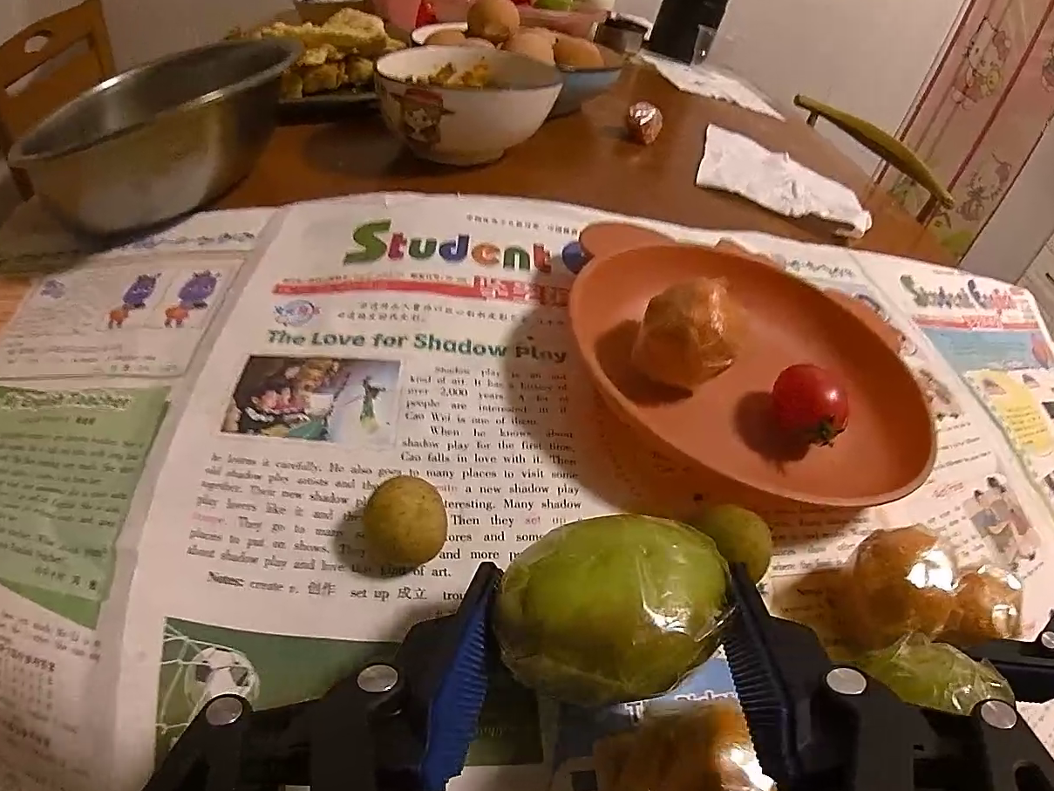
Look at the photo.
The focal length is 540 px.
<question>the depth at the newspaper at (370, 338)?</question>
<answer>roughly 180 millimeters</answer>
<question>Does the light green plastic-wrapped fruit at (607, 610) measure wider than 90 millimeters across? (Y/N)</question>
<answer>N</answer>
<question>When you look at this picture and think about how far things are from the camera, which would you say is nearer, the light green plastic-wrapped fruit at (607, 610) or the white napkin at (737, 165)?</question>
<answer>the light green plastic-wrapped fruit</answer>
